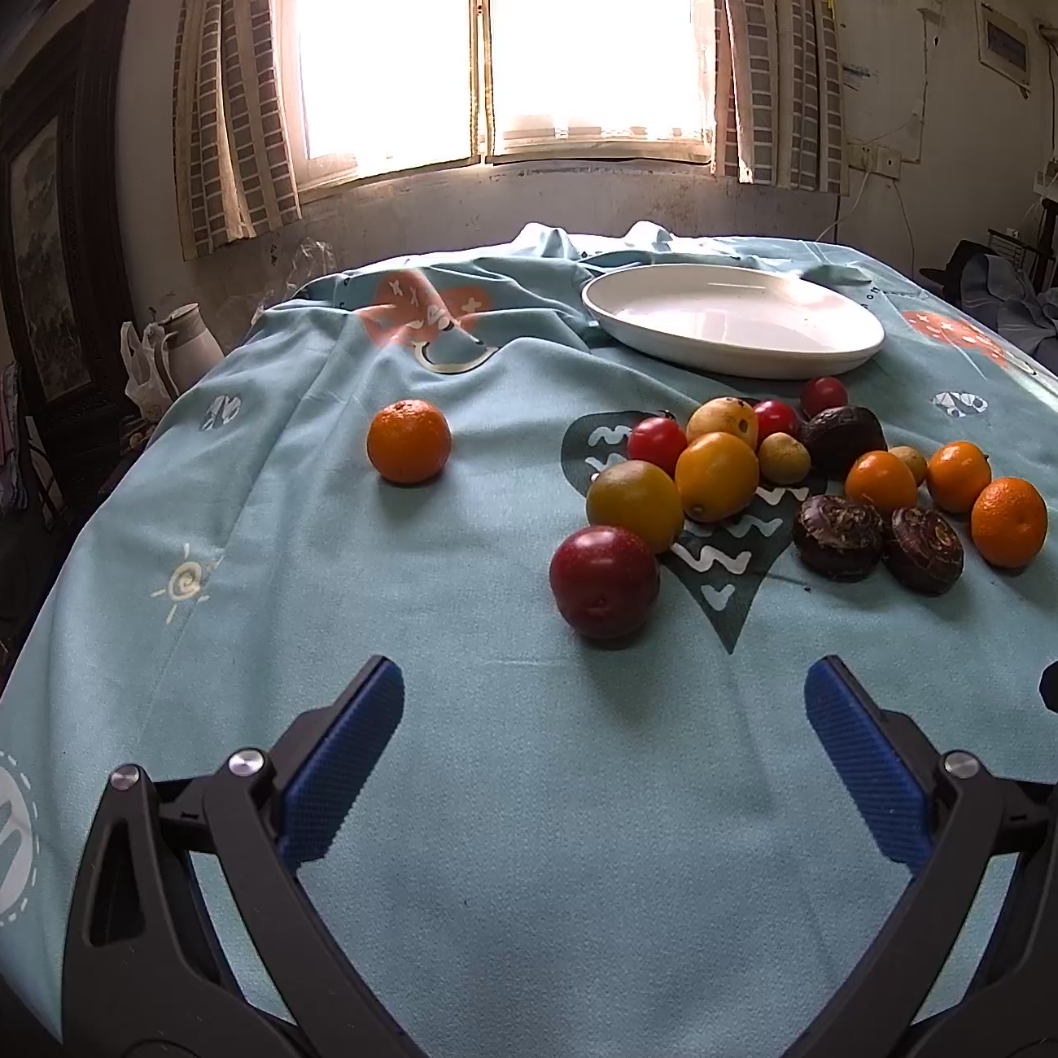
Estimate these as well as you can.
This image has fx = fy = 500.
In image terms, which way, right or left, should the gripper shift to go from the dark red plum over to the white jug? Left.
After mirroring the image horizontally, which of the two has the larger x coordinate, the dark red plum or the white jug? The white jug.
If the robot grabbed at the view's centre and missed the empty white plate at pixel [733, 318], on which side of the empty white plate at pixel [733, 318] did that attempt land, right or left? Left.
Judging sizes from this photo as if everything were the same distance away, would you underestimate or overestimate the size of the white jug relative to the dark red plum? Underestimate.
